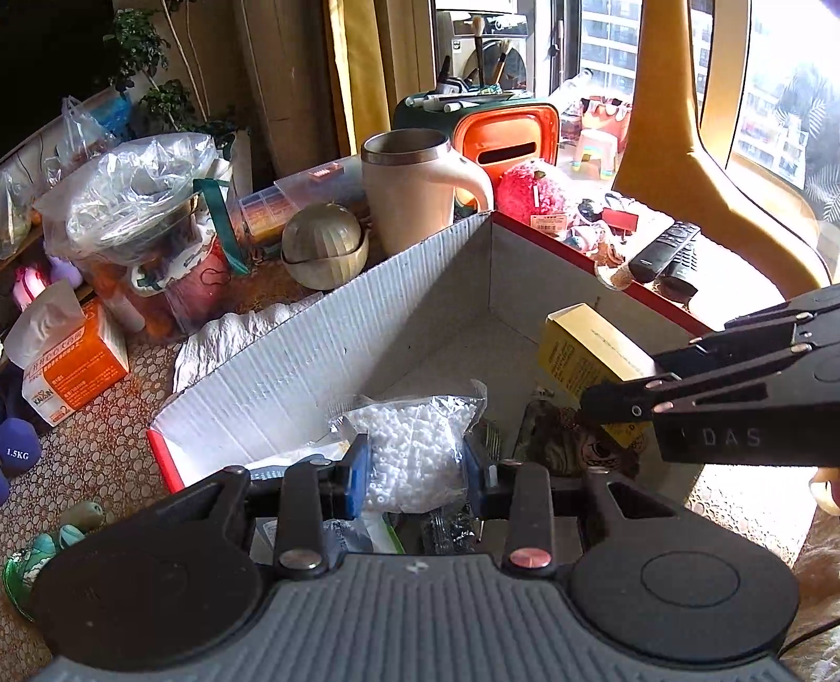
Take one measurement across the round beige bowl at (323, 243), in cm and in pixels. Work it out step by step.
True size ≈ 8.4 cm
Edge pixels: (285, 265), (361, 227)
Apparent size = √((361 - 285)² + (265 - 227)²) = 85 px
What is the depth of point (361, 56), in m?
1.127
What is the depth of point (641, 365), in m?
0.164
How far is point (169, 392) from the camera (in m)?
0.328
